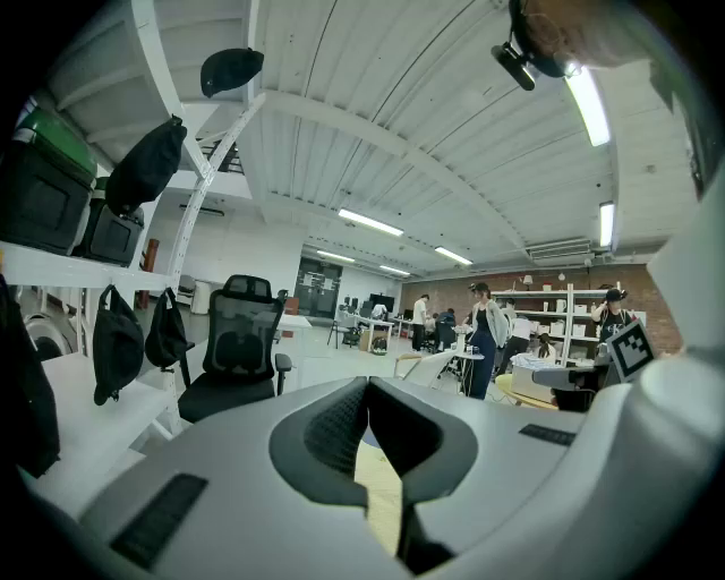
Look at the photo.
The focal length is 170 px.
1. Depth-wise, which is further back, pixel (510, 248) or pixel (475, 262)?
Probably pixel (475, 262).
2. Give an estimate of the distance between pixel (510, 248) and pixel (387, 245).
The distance is about 9.9 ft.
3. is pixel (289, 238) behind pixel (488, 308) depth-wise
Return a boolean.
True
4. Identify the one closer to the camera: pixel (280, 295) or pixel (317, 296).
I'd say pixel (280, 295).
